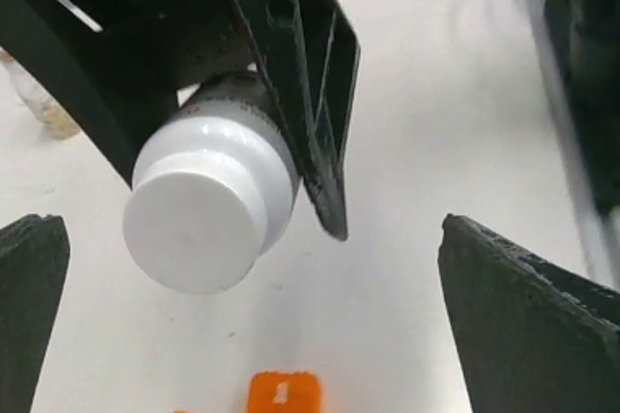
Question: how much left or right till im lined up with the white bottle at (212, 180)
Answer: Left 0.4 inches.

Question: how far in front of the tool tip is the white bottle at (212, 180), along the approach
Answer: Approx. 0.8 inches.

